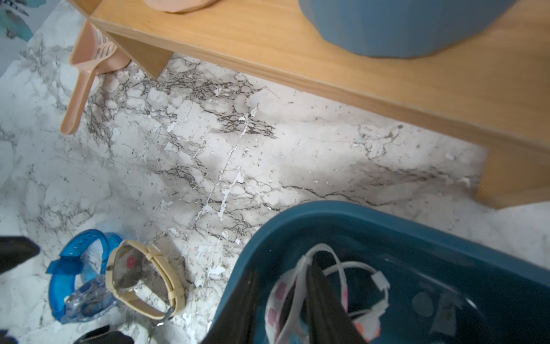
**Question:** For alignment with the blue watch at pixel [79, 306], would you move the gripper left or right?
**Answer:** left

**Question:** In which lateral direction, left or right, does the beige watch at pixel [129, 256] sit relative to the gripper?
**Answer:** left

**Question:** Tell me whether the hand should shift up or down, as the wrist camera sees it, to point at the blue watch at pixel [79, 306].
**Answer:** down

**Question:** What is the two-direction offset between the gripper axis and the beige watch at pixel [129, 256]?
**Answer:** left: 13.2 cm / down: 5.2 cm

